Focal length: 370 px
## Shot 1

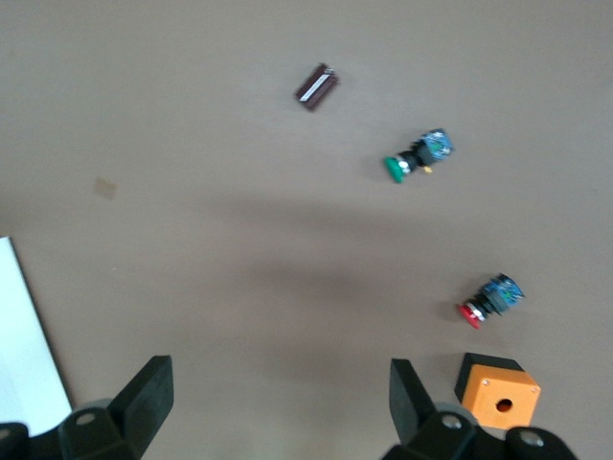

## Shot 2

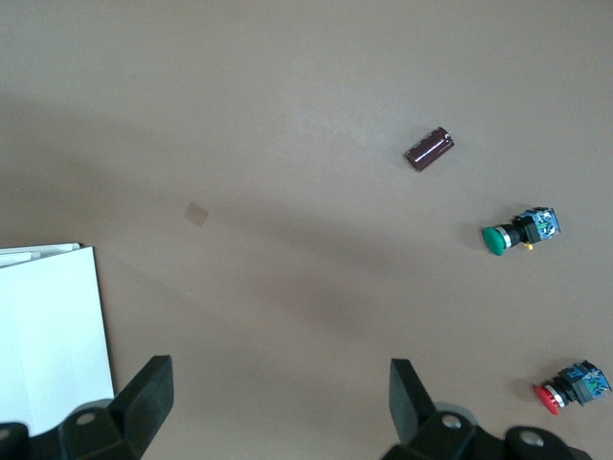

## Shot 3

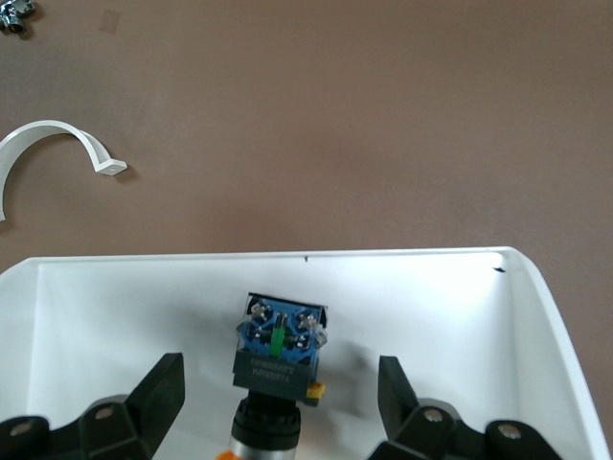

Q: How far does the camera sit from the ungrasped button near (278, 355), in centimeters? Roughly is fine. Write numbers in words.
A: Sixteen centimetres
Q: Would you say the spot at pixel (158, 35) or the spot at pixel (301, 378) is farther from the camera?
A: The spot at pixel (158, 35)
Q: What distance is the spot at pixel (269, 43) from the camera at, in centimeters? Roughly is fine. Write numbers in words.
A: Forty-three centimetres
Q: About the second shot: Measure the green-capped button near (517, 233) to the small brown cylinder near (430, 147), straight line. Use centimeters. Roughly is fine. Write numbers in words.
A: Fifteen centimetres
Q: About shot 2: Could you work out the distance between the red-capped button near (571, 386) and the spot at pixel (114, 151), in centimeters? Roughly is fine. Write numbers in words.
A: Sixty-nine centimetres
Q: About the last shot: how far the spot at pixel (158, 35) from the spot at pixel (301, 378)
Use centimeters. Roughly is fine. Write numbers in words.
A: Forty-six centimetres
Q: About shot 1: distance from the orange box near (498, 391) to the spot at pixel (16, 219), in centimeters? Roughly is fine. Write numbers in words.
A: Seventy-one centimetres
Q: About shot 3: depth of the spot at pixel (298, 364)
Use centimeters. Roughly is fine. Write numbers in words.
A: Sixteen centimetres
